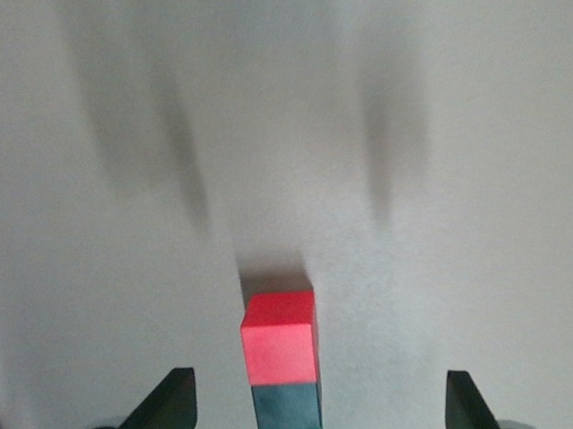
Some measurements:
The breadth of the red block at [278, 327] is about 1.2 inches.
